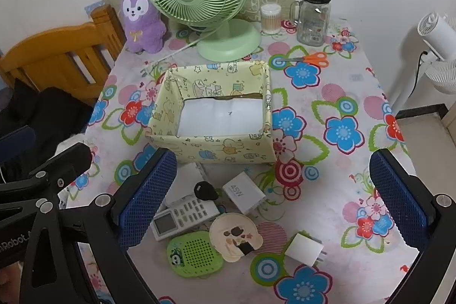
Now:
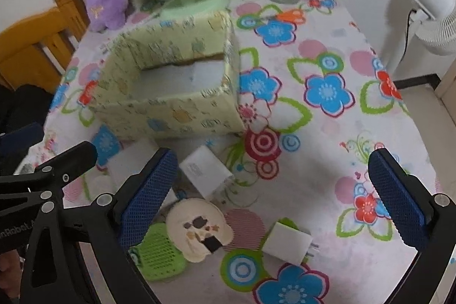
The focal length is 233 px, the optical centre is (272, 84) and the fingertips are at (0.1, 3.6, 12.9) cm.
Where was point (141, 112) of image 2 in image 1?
[195, 145]
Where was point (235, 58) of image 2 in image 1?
[270, 101]
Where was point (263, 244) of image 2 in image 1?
[285, 250]
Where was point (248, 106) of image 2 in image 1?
[278, 140]
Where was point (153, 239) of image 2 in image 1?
[196, 244]
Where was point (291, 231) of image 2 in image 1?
[307, 240]
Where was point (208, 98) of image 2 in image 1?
[254, 139]
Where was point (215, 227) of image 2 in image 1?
[249, 235]
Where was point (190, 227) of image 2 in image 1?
[229, 235]
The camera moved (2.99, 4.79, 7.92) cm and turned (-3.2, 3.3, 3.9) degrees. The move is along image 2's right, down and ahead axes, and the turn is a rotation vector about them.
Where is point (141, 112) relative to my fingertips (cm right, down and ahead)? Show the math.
In image 1: (195, 145)
Lens distortion: too large to triangulate
Estimated depth ~ 25.0 cm
Right of the camera ~ -16.0 cm
Down from the camera ~ 3.5 cm
Offset = (right, down, depth) - fingertips = (-16.0, 3.5, 25.0) - (0.1, 3.6, 12.9) = (-16.1, -0.1, 12.1) cm
Would the fingertips close on that exact spot? no
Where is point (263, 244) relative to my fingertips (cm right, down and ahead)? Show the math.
In image 1: (285, 250)
Lens distortion: too large to triangulate
Estimated depth ~ 22.6 cm
Right of the camera ~ -1.1 cm
Down from the camera ~ 18.8 cm
Offset = (right, down, depth) - fingertips = (-1.1, 18.8, 22.6) - (0.1, 3.6, 12.9) = (-1.2, 15.2, 9.7) cm
Would the fingertips close on that exact spot? no
